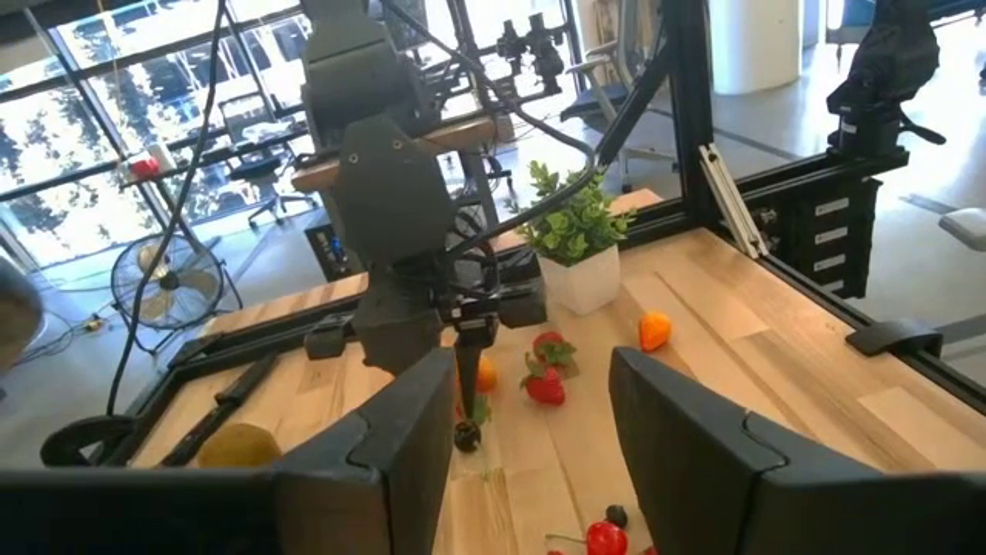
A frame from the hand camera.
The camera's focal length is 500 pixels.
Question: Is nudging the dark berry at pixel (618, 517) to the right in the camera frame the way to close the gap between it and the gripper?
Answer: No

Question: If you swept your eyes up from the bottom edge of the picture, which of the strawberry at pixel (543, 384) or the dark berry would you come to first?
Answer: The dark berry

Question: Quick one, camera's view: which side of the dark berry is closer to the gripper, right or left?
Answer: Left

